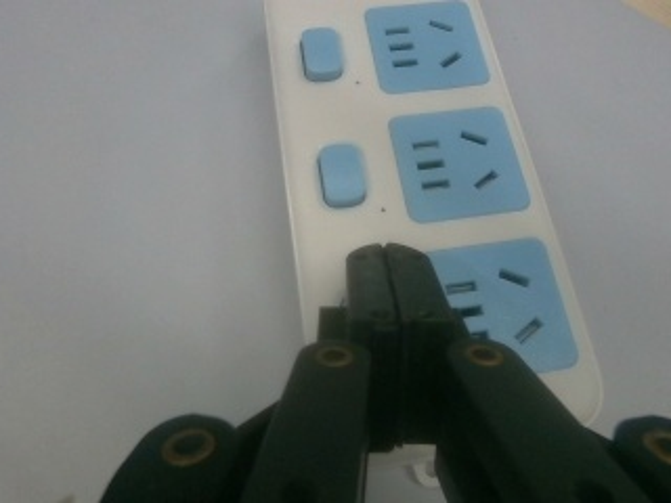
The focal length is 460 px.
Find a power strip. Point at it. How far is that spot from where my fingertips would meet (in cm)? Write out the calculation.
Where the fingertips would meet: pixel (378, 286), depth ≈ 11.2 cm
Power strip: pixel (409, 172), depth ≈ 12.8 cm
Ahead = object depth - fingertip depth = 12.8 - 11.2 = 1.6 cm
Right of the fingertips ≈ 1.0 cm
Down from the fingertips ≈ -3.1 cm
Distance = √(ahead² + right² + down²) = √(1.6² + 1.0² + (-3.1)²) = 3.6 cm
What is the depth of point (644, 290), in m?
0.15
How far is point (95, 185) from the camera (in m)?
0.15
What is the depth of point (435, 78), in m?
0.14
